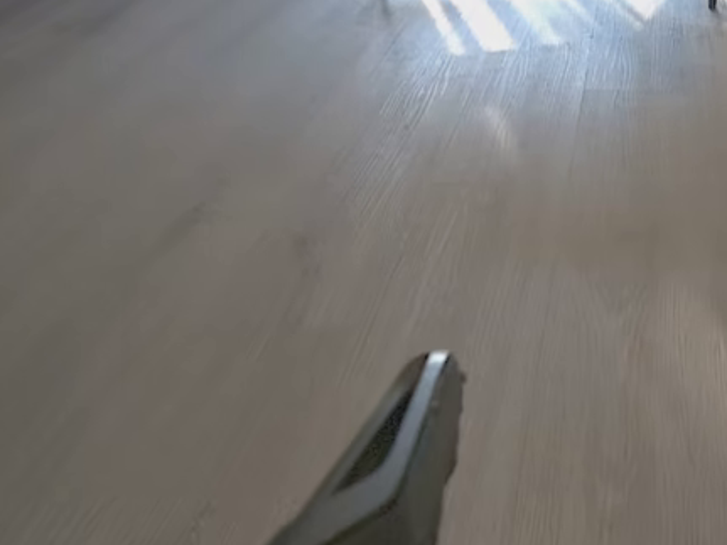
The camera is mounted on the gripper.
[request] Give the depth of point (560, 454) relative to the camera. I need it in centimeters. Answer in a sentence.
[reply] The camera depth at point (560, 454) is 69.4 centimeters.
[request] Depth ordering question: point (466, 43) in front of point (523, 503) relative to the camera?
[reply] No
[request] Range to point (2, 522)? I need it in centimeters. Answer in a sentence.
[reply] Looking through the camera, point (2, 522) is about 79.6 centimeters away.
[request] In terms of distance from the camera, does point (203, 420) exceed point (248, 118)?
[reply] No
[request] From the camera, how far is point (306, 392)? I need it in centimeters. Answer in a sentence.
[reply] From the viewpoint of this photo, point (306, 392) is 83.6 centimeters away.
